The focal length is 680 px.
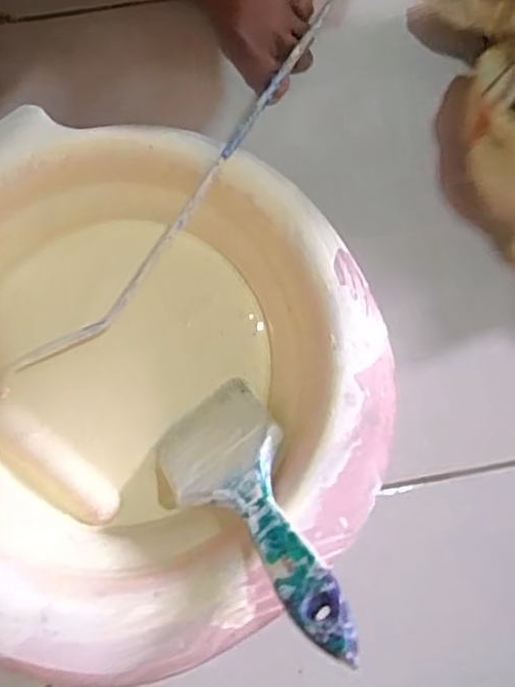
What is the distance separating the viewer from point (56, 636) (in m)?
0.363

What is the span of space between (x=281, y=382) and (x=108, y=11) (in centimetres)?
32.8

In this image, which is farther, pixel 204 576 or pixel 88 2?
pixel 88 2

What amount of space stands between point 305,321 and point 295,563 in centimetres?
13.6

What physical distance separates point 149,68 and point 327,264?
24.3 cm

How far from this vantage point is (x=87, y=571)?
0.401 meters

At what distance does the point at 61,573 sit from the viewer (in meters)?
0.389

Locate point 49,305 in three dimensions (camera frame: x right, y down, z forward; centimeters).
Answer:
(-14.6, -2.8, 46.6)

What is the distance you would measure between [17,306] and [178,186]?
5.58 inches

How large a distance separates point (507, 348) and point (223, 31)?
31.9 centimetres

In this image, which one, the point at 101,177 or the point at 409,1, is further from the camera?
the point at 409,1

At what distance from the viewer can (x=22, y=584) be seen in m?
0.372

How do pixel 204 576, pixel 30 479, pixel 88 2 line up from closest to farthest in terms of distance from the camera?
pixel 204 576 < pixel 30 479 < pixel 88 2

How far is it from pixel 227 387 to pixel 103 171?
16.0cm

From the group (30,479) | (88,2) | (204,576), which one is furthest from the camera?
(88,2)

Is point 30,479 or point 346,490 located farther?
point 30,479

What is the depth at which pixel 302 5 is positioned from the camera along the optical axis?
0.480 meters

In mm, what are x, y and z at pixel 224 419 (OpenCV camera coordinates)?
(-22, 43, 434)

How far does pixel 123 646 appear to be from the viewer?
365 millimetres

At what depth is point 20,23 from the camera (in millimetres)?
502

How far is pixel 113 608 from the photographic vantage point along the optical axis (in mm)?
371

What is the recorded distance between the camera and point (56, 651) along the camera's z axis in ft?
1.183

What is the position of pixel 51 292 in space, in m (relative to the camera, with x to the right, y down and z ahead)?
(-0.145, -0.038, 0.466)
